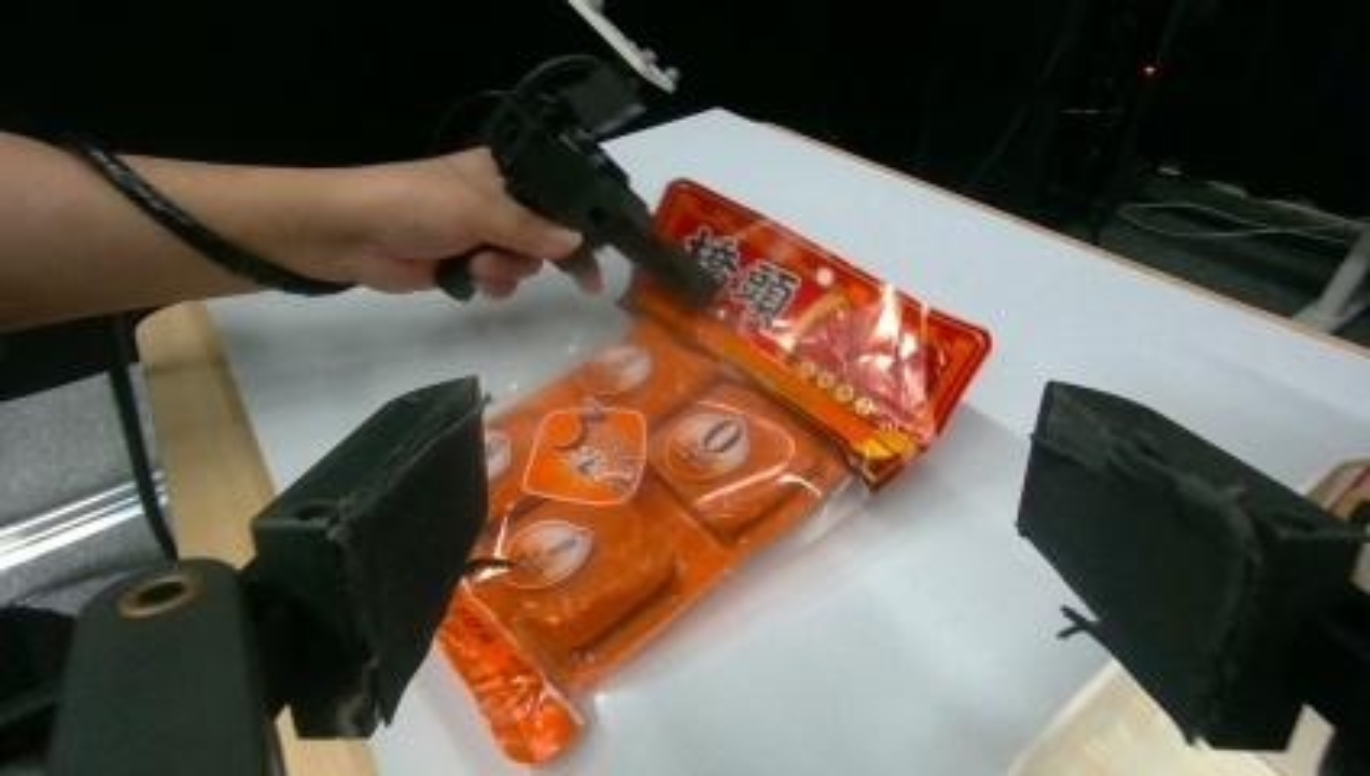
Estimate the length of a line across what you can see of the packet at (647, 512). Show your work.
True size: about 23.9 cm
Edges: (489, 716), (842, 261)
Size in the image = sqrt((842 - 489)^2 + (716 - 261)^2) = 576 px
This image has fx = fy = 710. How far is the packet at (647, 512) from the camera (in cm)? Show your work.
Depth = focal length * true size / size in the image = 710 * 23.9 / 576 = 29.5 cm
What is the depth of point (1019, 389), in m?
0.37
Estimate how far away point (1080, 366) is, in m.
0.38
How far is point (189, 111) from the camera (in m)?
1.03
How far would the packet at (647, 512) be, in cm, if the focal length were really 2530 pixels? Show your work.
Depth = focal length * true size / size in the image = 2530 * 23.9 / 576 = 105.0 cm
